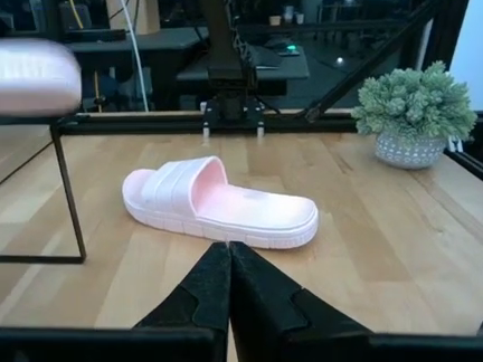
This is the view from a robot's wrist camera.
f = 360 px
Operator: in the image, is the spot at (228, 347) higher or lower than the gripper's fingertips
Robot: lower
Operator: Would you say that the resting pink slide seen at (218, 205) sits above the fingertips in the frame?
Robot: yes
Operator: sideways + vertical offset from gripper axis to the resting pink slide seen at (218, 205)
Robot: right by 18mm, down by 96mm
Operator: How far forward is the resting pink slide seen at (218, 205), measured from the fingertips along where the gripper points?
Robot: 293mm
